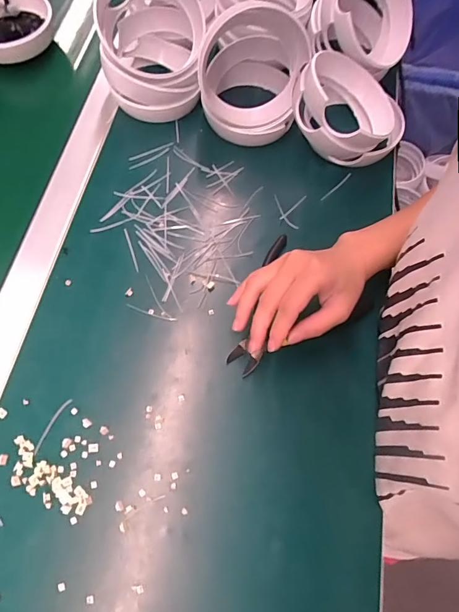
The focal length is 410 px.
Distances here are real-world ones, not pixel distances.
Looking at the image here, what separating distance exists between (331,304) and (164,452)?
19.1 centimetres

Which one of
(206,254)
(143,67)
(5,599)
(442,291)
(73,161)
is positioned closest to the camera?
(442,291)

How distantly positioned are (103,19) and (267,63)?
7.98 inches

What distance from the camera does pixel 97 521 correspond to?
12.95 inches

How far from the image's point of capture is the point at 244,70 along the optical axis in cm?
52.3

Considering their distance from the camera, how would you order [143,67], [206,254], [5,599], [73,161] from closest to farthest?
1. [5,599]
2. [206,254]
3. [73,161]
4. [143,67]

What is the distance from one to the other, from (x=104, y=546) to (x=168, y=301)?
0.216 meters

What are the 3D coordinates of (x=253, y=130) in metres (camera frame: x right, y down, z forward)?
(0.029, -0.205, 0.476)

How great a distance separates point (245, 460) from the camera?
354mm

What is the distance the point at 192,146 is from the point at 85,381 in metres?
0.295

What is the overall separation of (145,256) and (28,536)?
0.875ft

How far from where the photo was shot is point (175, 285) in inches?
16.35

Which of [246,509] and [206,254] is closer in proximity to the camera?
[246,509]

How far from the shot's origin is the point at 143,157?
0.479m

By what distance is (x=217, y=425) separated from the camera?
14.37 inches

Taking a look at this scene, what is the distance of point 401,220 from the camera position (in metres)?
0.405

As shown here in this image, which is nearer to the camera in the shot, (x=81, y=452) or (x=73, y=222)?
(x=81, y=452)

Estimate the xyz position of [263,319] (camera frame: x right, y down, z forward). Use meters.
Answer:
(0.028, 0.011, 0.335)

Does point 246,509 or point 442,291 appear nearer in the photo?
point 442,291

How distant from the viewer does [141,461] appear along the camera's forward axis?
34.9 centimetres

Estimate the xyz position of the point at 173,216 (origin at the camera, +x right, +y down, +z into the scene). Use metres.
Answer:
(-0.061, -0.098, 0.446)

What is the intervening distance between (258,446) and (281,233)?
22.4 centimetres

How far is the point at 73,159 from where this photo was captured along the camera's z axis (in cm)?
47.8
